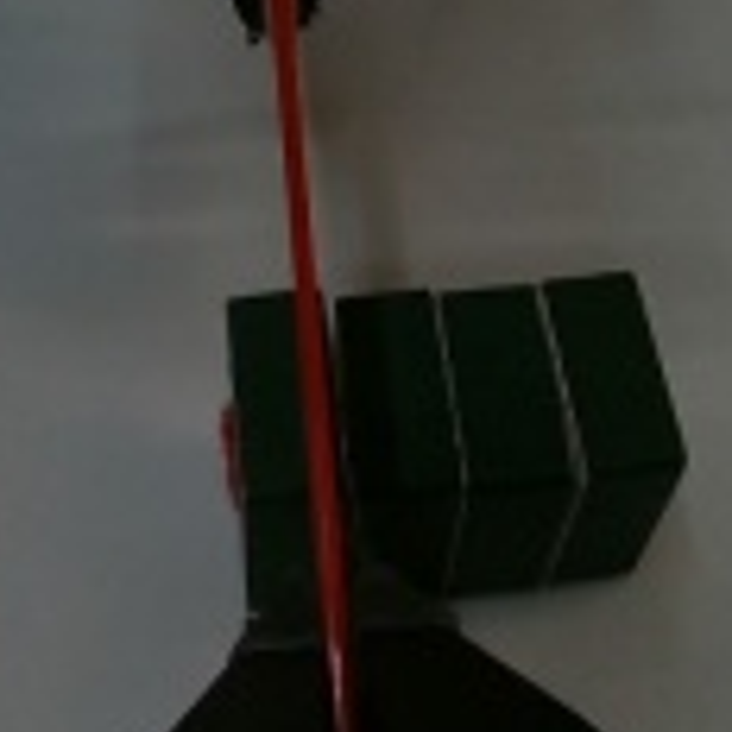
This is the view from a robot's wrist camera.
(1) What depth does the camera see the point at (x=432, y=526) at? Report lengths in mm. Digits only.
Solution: 195
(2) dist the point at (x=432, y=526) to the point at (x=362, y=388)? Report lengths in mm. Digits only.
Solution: 25
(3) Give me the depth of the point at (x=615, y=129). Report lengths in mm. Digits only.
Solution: 296
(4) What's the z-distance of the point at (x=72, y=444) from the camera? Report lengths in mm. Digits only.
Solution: 236
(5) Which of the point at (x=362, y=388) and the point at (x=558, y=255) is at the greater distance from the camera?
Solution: point at (x=558, y=255)
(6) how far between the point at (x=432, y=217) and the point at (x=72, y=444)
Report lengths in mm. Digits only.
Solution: 109
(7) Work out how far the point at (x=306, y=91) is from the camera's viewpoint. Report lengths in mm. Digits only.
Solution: 294
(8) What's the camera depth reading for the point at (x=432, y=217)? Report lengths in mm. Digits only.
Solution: 276
